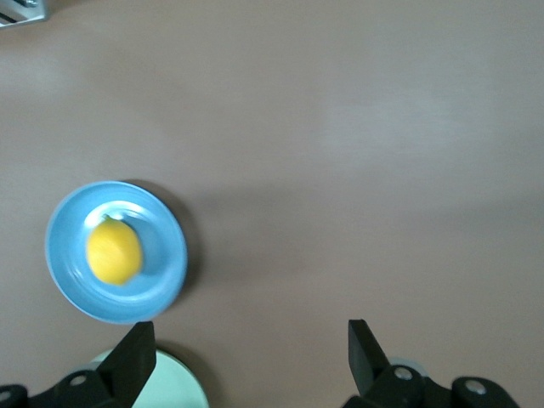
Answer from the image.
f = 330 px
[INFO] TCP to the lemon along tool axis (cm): 22.4
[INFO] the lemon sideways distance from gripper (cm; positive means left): +17.6
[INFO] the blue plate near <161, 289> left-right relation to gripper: left
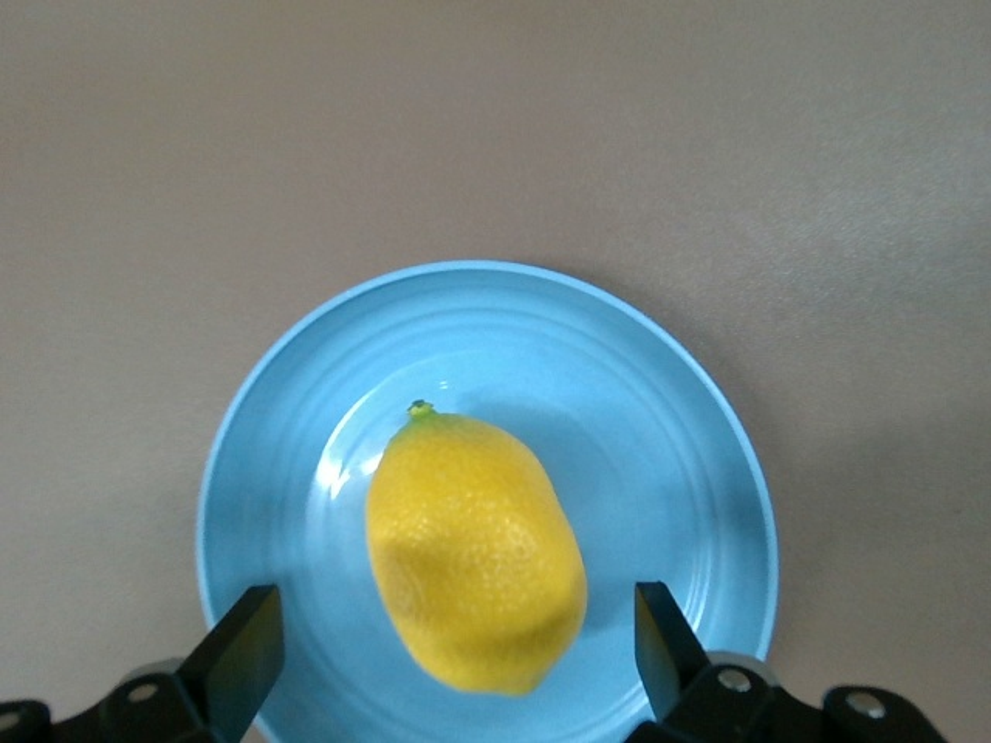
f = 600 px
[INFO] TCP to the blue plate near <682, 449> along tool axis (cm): 3.2
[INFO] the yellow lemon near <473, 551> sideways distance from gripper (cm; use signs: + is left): -0.4
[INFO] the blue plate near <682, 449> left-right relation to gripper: right
